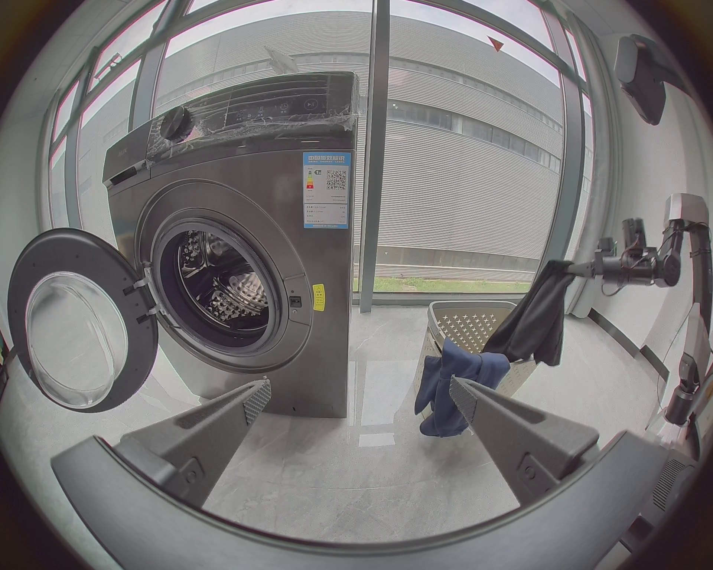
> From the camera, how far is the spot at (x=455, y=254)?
117.6 centimetres.
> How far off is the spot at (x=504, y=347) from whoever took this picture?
41.9 centimetres.
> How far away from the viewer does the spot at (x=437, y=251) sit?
116.0 centimetres.
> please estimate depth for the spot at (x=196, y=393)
53.0 centimetres.
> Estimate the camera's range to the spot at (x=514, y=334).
38.6 centimetres.
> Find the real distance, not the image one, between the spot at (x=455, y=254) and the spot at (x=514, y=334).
89.1 centimetres.
